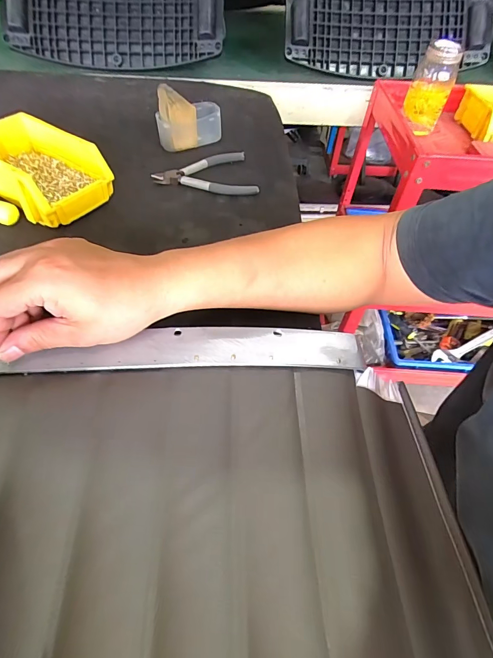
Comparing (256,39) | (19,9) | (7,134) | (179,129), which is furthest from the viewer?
(256,39)

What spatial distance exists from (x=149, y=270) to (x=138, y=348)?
0.204ft

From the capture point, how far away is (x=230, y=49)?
1.062 meters

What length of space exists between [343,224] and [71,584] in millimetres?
340

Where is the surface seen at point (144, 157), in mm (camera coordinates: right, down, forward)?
(-161, -271, 553)

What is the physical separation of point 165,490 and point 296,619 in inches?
3.93

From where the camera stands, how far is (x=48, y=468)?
0.779 feet

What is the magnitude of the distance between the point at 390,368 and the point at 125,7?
1.180m

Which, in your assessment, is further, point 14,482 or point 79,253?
point 79,253

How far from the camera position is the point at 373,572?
23.6cm

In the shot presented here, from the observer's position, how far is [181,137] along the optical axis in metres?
0.542

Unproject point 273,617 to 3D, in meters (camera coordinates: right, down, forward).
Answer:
(0.014, 0.154, 0.208)

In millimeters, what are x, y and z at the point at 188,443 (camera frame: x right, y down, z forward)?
(-41, 77, 256)

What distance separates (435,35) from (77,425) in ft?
3.905

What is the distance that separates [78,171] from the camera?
17.70 inches

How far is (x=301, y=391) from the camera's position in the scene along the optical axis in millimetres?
289

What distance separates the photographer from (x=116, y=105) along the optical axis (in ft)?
2.144

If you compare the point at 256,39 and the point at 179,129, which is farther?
the point at 256,39

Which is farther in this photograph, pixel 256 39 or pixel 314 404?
pixel 256 39

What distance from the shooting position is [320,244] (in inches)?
13.09

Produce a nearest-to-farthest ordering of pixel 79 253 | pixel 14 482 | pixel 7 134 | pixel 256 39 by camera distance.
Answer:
1. pixel 14 482
2. pixel 79 253
3. pixel 7 134
4. pixel 256 39

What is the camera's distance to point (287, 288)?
326 millimetres

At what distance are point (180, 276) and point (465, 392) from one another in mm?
295
